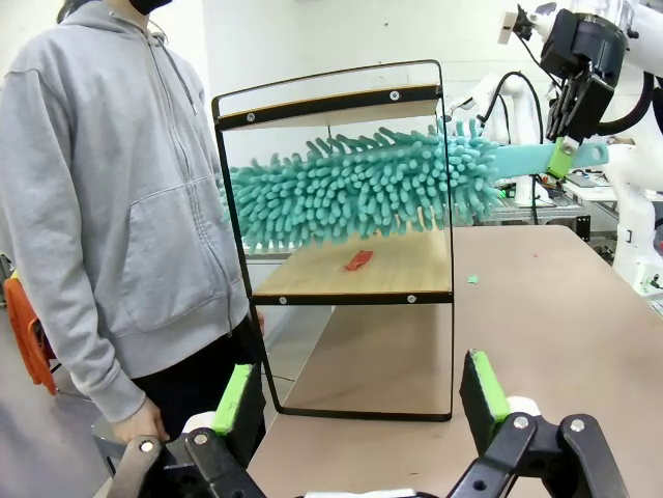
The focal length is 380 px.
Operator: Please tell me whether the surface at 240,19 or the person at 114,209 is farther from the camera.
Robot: The surface at 240,19 is more distant.
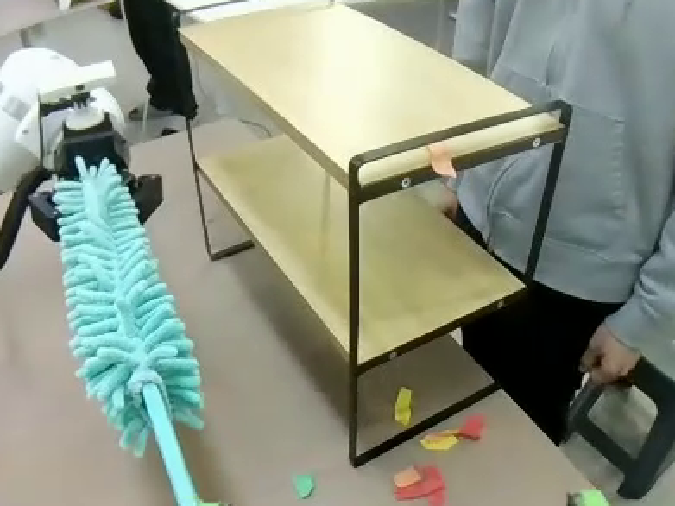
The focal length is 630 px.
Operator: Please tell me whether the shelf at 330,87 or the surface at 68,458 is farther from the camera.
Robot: The surface at 68,458 is more distant.
